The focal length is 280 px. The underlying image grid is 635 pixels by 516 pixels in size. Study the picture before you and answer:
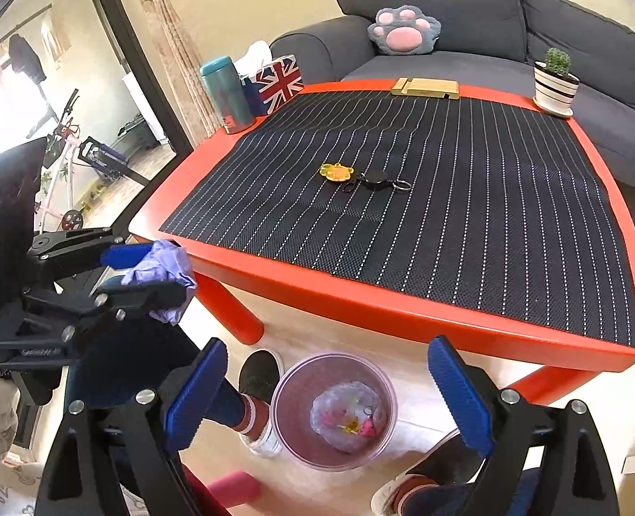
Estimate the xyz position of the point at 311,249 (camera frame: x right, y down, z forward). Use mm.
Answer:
(-5, -7, 246)

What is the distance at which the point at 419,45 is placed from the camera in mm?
735

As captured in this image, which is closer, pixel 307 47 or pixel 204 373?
pixel 204 373

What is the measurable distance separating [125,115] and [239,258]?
308.3cm

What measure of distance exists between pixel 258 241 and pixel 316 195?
0.270 ft

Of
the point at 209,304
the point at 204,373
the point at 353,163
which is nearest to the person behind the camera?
the point at 204,373

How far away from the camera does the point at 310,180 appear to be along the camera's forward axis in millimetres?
316

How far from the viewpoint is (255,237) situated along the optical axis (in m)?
0.276

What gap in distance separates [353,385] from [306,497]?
306 mm

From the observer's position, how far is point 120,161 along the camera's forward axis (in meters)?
1.304

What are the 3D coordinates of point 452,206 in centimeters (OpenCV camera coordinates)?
(13.0, -5.1, 23.9)

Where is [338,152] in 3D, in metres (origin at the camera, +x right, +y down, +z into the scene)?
(0.026, -0.137, 0.340)

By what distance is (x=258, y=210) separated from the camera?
304mm

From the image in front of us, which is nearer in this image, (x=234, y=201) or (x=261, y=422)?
(x=234, y=201)

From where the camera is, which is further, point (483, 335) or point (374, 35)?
point (374, 35)

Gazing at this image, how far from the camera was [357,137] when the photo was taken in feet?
1.134

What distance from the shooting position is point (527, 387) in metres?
0.312

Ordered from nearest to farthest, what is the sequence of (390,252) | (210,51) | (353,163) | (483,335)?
(483,335), (390,252), (353,163), (210,51)

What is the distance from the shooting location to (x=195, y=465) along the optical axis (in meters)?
0.534

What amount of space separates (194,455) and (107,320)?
0.718 meters

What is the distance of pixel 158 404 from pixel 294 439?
1.452 ft

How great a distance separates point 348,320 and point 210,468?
25.95 inches

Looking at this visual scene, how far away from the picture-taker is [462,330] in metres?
0.172
